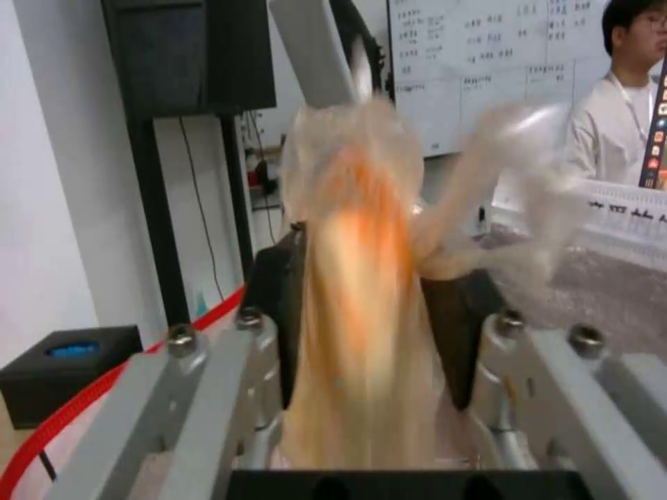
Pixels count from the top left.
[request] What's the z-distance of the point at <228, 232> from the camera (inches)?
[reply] 52.7 inches, roughly.
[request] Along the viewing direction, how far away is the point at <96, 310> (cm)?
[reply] 73.2 centimeters.
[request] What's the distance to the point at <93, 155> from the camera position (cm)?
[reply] I'd say 73.5 centimeters.
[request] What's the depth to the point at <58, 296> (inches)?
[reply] Roughly 28.5 inches from the viewpoint.
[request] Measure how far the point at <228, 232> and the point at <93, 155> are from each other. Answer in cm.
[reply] approx 62.1 centimeters
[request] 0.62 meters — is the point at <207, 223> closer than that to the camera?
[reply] no
